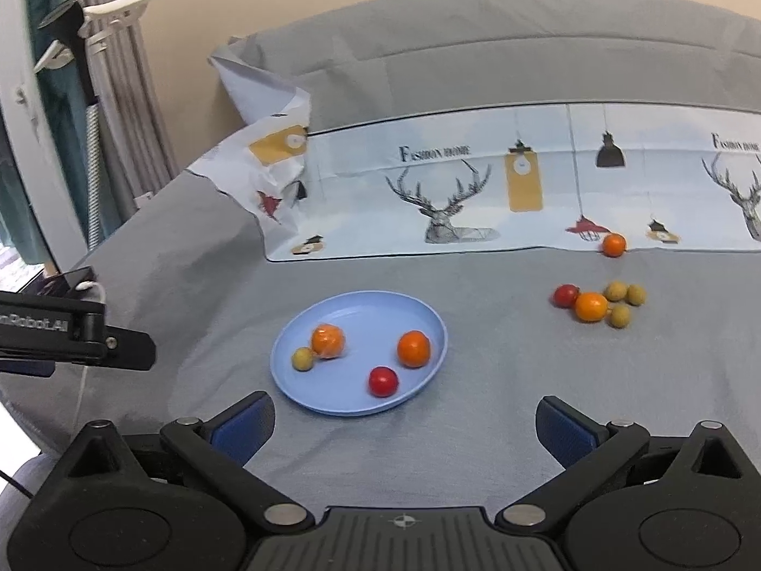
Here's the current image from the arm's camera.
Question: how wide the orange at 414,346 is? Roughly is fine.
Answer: 4 cm

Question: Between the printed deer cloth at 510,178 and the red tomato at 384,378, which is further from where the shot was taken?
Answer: The printed deer cloth

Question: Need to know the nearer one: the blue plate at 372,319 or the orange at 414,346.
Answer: The orange

